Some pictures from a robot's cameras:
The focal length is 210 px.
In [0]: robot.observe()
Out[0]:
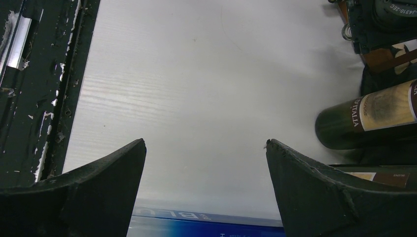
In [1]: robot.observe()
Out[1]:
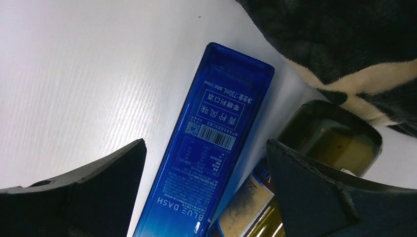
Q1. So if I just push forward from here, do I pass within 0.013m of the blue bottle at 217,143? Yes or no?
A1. no

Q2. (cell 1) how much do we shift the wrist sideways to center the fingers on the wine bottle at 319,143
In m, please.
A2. right 0.091m

